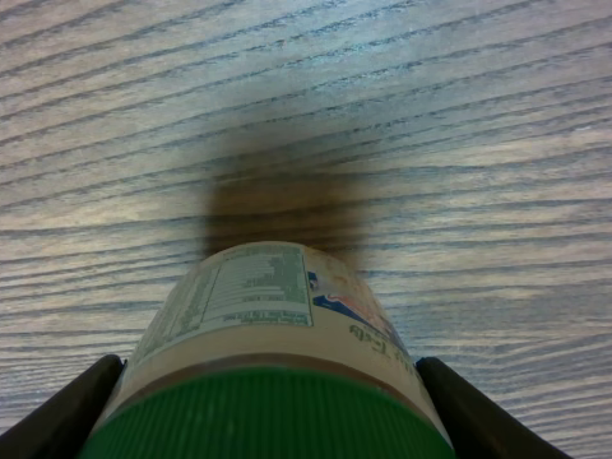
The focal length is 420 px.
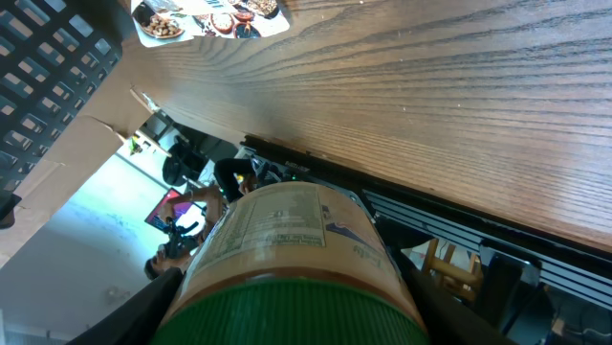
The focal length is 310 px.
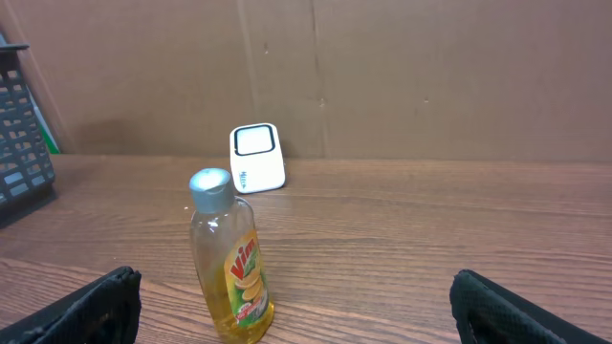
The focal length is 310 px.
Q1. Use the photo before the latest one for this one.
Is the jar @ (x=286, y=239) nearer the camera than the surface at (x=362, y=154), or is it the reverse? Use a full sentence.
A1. Depth-wise, of the jar @ (x=286, y=239) and the surface at (x=362, y=154), the nearer is the jar @ (x=286, y=239).

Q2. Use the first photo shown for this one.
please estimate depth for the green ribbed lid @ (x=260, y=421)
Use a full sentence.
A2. The distance from the camera to the green ribbed lid @ (x=260, y=421) is 5.6 cm.

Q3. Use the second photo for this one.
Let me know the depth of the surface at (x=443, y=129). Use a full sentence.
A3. The z-distance from the camera to the surface at (x=443, y=129) is 21.4 cm.

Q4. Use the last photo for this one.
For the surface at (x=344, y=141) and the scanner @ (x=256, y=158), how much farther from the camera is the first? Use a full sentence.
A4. From the viewpoint, the surface at (x=344, y=141) is farther than the scanner @ (x=256, y=158) by approximately 10.2 cm.

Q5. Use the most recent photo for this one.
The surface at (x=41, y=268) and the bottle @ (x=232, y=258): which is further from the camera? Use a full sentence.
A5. Comparing how far the surface at (x=41, y=268) and the bottle @ (x=232, y=258) are from the camera, the farther is the surface at (x=41, y=268).

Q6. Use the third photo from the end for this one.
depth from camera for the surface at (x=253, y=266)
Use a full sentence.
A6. Along the camera's viewing axis, the surface at (x=253, y=266) is 9.7 cm out.

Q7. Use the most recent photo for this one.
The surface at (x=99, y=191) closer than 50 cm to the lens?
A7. No

